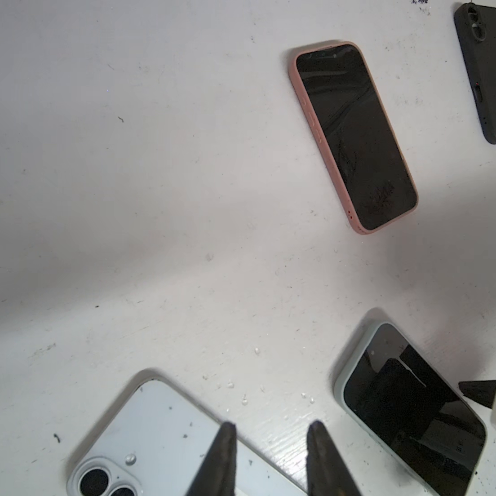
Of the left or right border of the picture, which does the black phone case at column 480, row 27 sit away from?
Left.
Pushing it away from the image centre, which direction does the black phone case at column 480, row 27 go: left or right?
Right.
